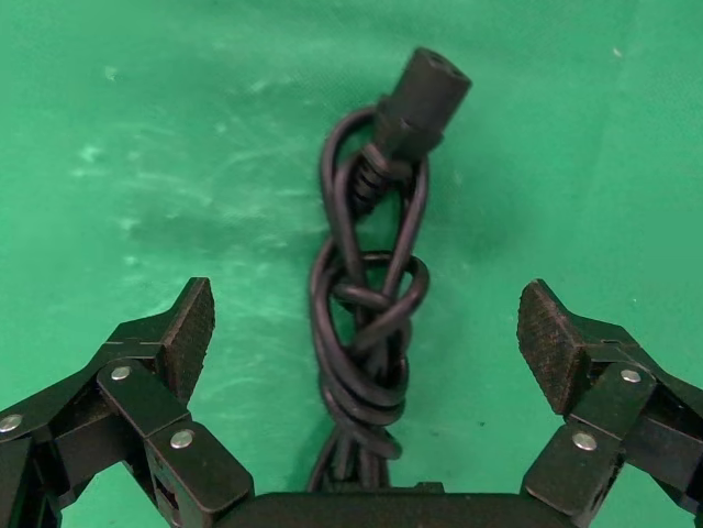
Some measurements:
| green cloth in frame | yes |
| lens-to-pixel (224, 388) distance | 9.5 in |
